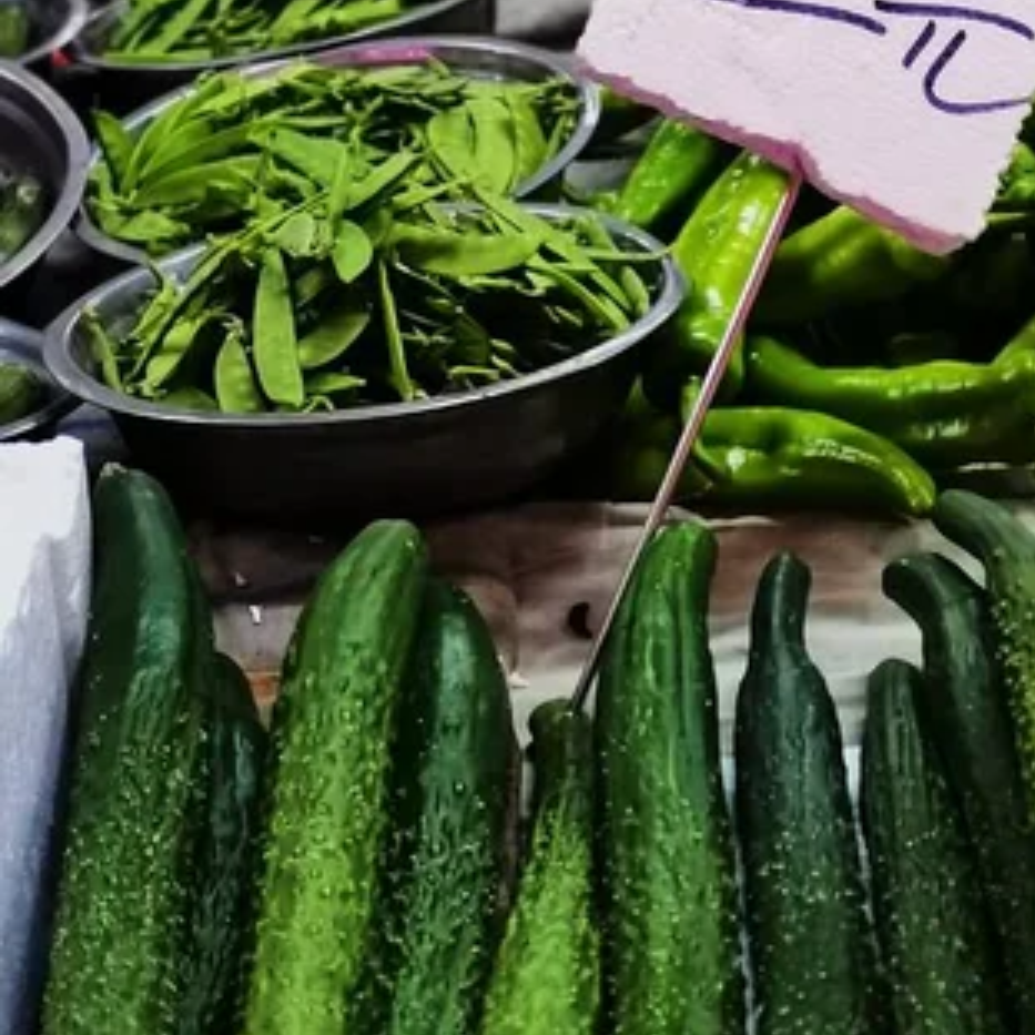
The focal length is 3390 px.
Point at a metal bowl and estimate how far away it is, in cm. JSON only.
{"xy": [364, 434], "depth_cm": 127.9}
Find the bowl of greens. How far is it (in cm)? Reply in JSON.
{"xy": [371, 357], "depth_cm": 131.8}
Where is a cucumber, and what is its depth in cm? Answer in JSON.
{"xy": [124, 893], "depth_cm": 107.3}
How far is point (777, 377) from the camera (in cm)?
140.6
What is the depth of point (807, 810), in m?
1.130
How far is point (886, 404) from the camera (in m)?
1.386
